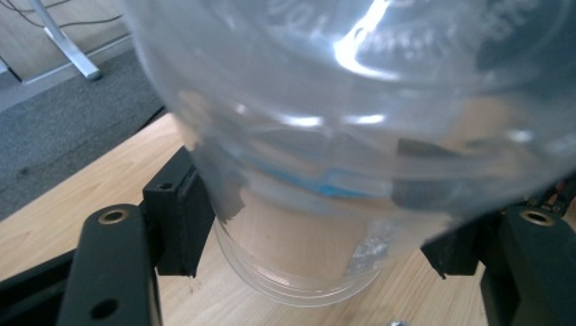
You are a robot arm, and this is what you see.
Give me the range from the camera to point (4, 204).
about 41 inches
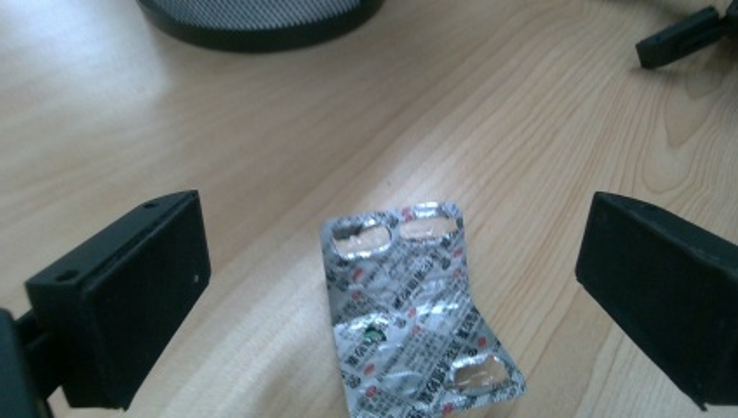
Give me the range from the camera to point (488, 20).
about 11 inches
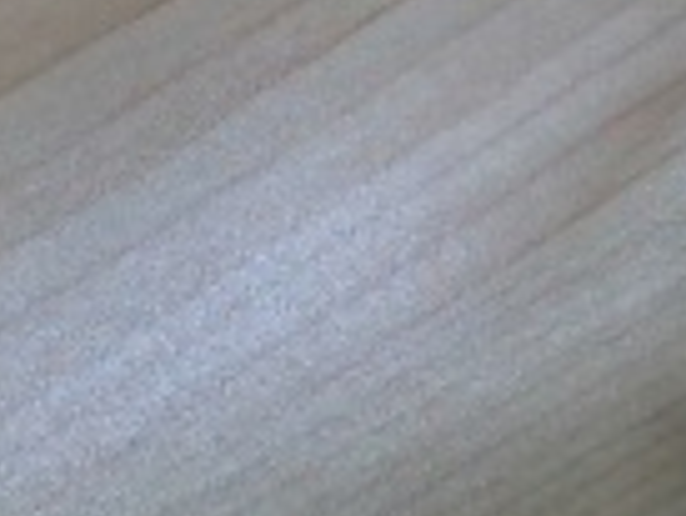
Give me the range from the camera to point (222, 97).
about 4 inches
